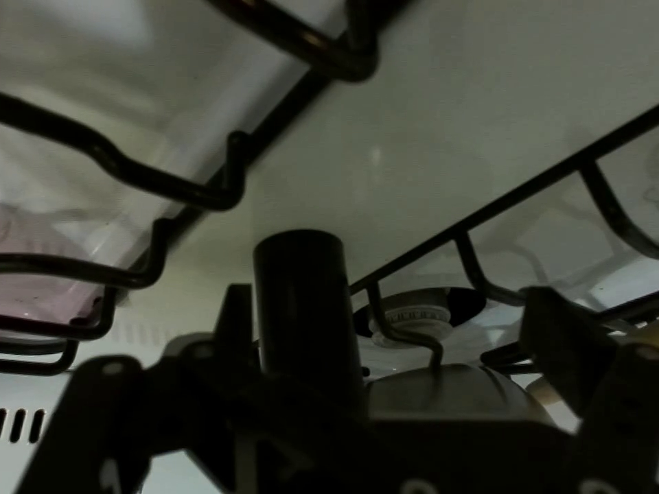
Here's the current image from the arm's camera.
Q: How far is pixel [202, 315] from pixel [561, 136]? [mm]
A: About 193 mm.
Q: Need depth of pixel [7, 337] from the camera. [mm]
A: About 275 mm.
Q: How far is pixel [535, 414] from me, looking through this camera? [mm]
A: About 287 mm.
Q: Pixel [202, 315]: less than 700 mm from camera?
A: Yes.
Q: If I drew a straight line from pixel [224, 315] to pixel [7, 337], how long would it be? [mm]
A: About 214 mm.
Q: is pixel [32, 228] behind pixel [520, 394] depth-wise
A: No.
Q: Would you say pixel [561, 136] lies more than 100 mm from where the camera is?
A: Yes.
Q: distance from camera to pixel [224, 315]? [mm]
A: About 132 mm.
